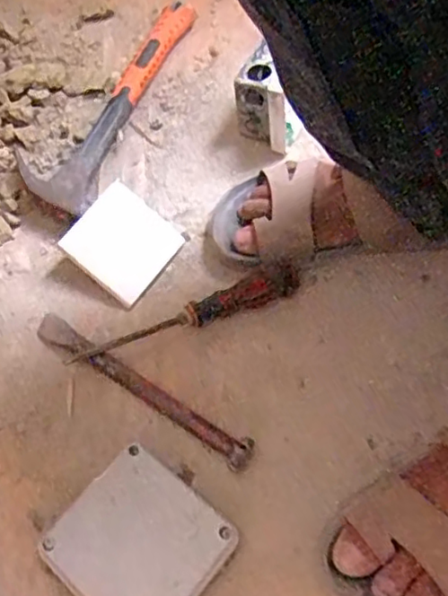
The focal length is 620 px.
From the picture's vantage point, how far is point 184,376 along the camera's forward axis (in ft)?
1.740

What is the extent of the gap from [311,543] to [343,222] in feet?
0.863

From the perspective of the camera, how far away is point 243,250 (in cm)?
57.1

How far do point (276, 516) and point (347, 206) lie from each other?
10.43 inches

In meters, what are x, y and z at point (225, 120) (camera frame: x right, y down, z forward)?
(0.001, -0.193, 0.657)

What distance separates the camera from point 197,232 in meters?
0.593

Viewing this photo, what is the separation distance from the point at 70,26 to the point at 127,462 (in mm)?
510

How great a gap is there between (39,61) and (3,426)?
0.400 meters

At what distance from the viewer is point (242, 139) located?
2.125 feet

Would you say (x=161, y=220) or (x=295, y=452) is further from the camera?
(x=161, y=220)

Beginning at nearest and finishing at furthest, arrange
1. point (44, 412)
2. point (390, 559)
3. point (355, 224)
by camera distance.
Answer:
point (390, 559) < point (44, 412) < point (355, 224)

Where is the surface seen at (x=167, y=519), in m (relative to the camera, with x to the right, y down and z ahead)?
(-0.043, 0.159, 0.464)

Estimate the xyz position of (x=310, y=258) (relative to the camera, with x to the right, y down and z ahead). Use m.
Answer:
(0.075, -0.038, 0.567)

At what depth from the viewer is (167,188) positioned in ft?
2.017

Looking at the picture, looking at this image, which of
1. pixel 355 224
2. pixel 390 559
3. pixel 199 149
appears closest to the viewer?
pixel 390 559

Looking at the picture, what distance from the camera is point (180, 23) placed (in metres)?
0.685

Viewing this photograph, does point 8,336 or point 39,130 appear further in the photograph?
point 39,130

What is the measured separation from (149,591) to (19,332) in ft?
0.764

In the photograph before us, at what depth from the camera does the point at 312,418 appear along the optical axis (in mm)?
533

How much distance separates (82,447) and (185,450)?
3.30 inches

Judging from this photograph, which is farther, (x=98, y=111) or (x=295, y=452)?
(x=98, y=111)

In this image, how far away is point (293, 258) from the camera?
56.4cm

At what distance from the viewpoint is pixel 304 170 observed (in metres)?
0.578
